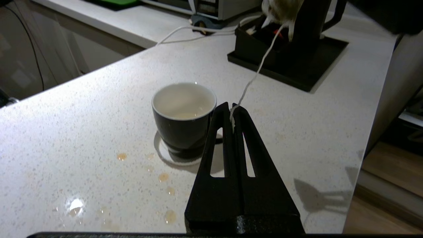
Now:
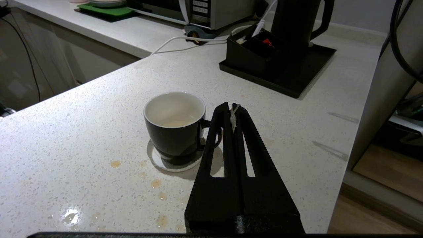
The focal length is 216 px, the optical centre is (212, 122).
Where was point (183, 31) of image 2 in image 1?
[190, 21]
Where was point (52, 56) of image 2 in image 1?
[55, 46]
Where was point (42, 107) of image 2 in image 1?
[45, 96]
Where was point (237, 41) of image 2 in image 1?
[247, 31]
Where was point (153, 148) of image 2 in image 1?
[160, 141]
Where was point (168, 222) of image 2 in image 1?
[177, 218]
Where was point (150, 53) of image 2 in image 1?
[155, 43]
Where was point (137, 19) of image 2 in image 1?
[142, 9]
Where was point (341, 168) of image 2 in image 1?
[356, 165]
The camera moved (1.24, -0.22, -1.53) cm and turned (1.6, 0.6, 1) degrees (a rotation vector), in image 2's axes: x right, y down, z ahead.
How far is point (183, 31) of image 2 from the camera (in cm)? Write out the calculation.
In image 1: (190, 21)
Lens distortion: small
Without the rotation = (190, 21) rotated by (-1.6, -0.6, -1) degrees = (186, 29)
Shift in x = 186 − 183 = 3 px, too small to triangulate
Depth by eye ≈ 83.5 cm
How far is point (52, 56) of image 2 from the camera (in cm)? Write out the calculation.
In image 1: (55, 46)
Lens distortion: small
Without the rotation = (55, 46) rotated by (-1.6, -0.6, -1) degrees = (52, 55)
Shift in y = 55 − 56 = -1 px, too small to triangulate
Depth by eye ≈ 132.8 cm
